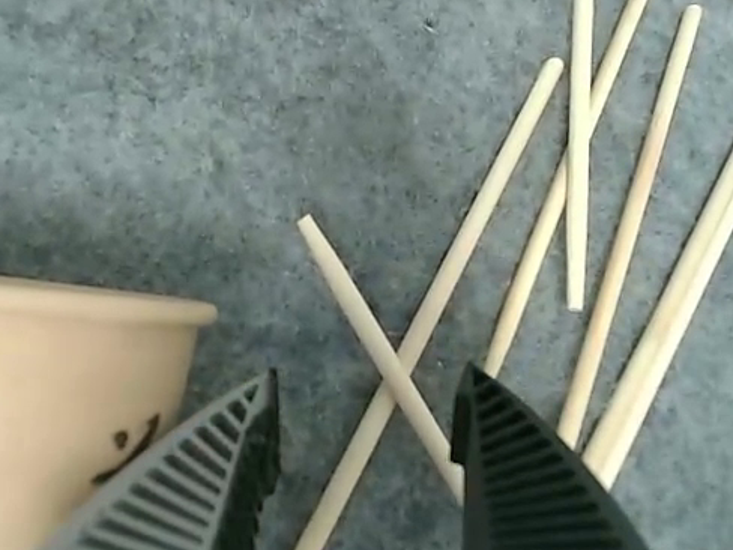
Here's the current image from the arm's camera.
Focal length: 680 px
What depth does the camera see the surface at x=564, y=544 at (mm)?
84 millimeters.
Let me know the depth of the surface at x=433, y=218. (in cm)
17.4 centimeters.
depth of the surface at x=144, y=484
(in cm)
9.5 centimeters.
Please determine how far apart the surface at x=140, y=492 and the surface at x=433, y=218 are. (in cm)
10.3 centimeters.
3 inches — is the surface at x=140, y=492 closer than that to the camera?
No.
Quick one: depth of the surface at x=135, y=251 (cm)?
15.3 centimeters.
